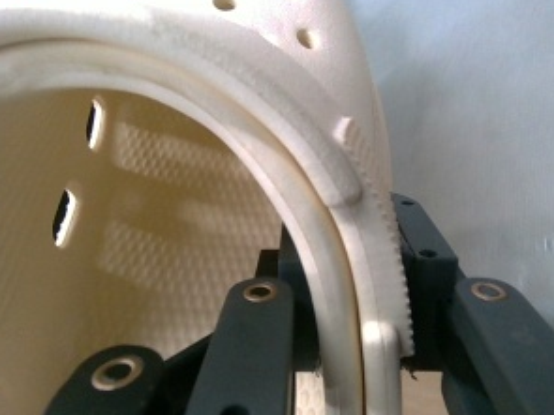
Estimate how far from the lens the spot at pixel (337, 260) is. Report lengths in millimetres. Return JSON.
Answer:
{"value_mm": 73}
Give an estimate of the distance between the spot at pixel (231, 397) and the spot at pixel (440, 318). Report lengths in millimetres. Return JSON.
Answer:
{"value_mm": 44}
Depth estimate for the spot at pixel (384, 231), please. Report lengths in millimetres. Return JSON.
Answer:
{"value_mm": 71}
Is the spot at pixel (147, 355) less than 200 mm away from where the picture was taken? Return JSON.
Answer:
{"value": true}
Determine the distance from the spot at pixel (384, 231) to the spot at pixel (308, 145). Report lengths in millimetres. Return JSON.
Answer:
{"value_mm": 20}
Depth of the spot at pixel (440, 318) from the viewer, in millimetres? Return JSON.
Answer:
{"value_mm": 77}
